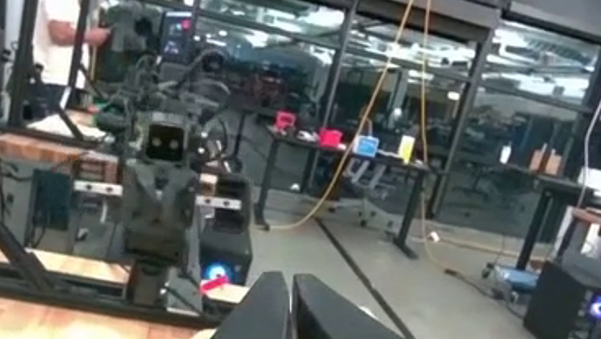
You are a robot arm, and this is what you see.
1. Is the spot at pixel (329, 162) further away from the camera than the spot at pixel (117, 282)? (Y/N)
Y.
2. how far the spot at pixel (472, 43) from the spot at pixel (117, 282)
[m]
4.86 m.
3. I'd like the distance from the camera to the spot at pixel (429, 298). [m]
3.76 m.
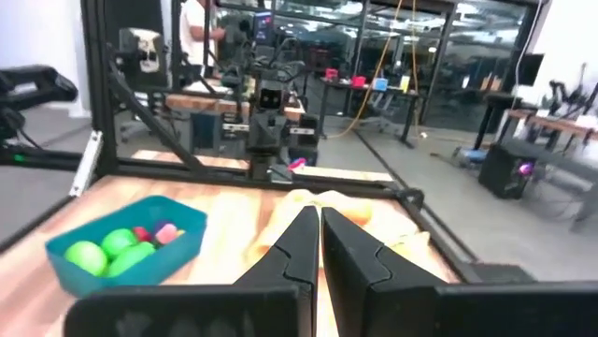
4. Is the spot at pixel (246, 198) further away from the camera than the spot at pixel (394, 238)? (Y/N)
Y.
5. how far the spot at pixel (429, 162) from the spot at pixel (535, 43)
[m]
2.20 m.
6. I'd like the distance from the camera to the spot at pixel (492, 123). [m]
4.33 m.
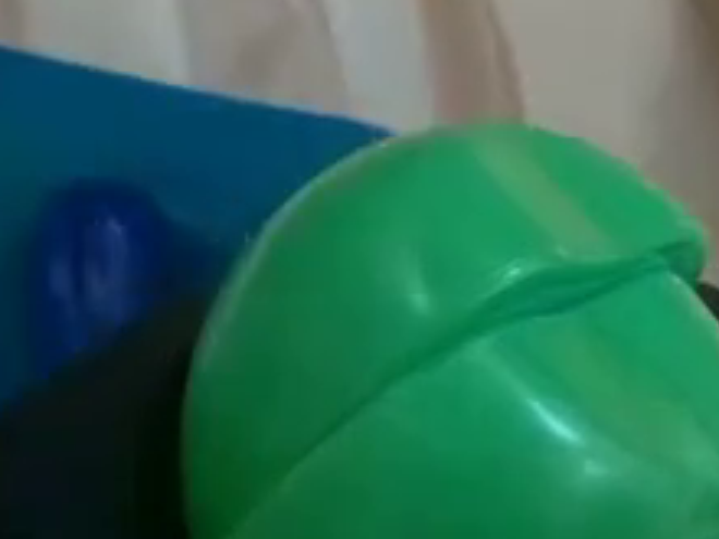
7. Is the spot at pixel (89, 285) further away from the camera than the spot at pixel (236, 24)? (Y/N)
N.
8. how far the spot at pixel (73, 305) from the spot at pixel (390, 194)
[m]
0.17 m.
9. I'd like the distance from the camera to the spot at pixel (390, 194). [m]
0.08 m.
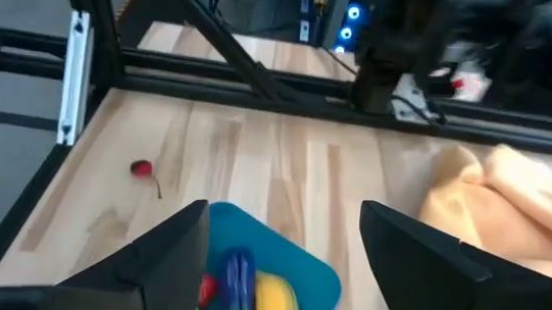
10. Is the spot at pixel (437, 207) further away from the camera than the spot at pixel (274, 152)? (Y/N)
N.
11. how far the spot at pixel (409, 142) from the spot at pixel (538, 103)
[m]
0.27 m.
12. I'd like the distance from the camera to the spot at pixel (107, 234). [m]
0.31 m.
